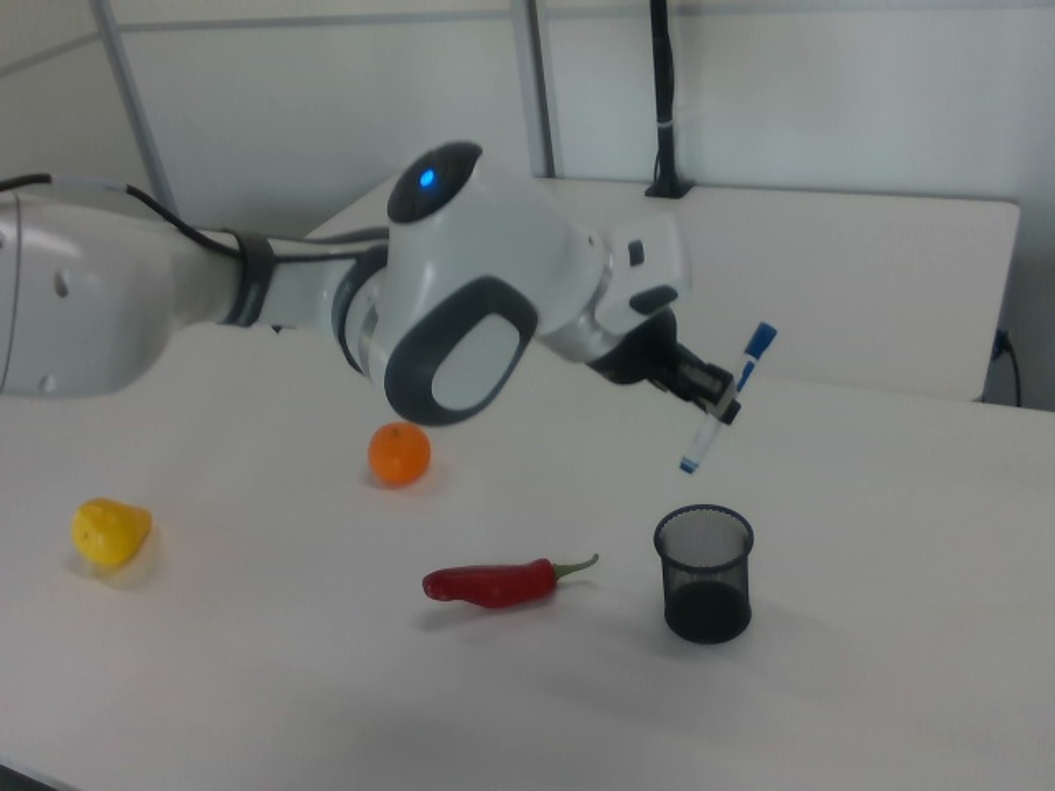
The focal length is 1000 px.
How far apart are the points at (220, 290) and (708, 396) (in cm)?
35.7
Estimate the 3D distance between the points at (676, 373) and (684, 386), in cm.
2.7
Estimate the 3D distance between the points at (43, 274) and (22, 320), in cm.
2.5
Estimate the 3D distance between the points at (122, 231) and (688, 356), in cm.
40.7
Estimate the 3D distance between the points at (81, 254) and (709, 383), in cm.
44.3
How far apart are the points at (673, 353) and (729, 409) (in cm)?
11.0
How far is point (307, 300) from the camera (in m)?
0.706
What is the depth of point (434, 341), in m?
0.626
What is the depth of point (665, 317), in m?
0.742
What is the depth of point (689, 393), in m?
0.798
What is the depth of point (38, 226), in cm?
50.5
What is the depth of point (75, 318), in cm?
50.7
